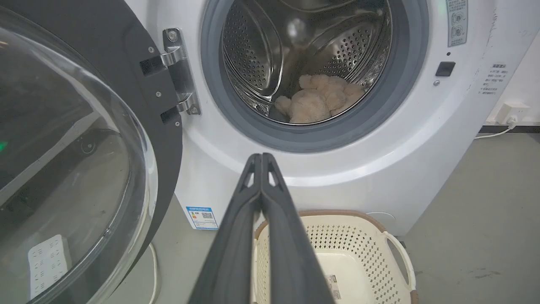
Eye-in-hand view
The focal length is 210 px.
| closer one (the point at (x=85, y=28), the point at (x=197, y=110)) | The point at (x=85, y=28) |
| camera depth of the point at (x=365, y=140) | 39.3 centimeters |
| nearer of the point at (x=336, y=217) and the point at (x=471, y=188) | The point at (x=336, y=217) |
